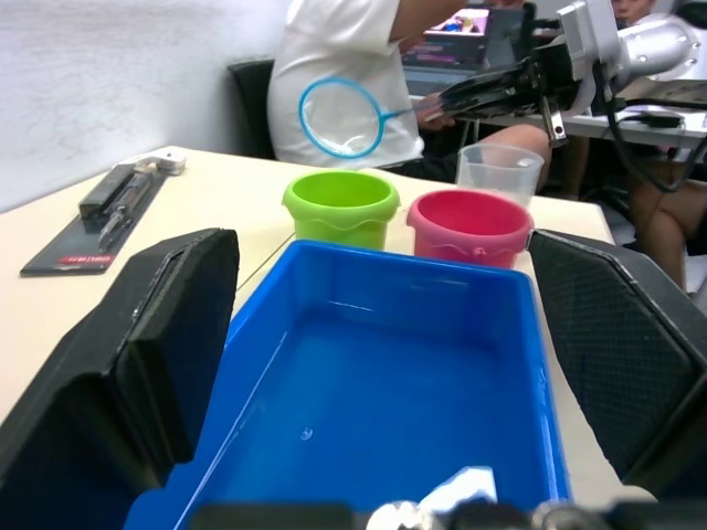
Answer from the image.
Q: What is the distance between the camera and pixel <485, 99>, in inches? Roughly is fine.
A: The depth is 15in.
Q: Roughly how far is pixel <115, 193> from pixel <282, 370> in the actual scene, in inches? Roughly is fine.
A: Looks like 17in.
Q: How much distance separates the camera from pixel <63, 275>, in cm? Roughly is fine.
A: That's 45cm.
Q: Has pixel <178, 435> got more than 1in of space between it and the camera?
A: Yes
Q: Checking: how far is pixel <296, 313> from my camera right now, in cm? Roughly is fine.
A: Somewhere near 36cm.
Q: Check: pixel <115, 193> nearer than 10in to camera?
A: No
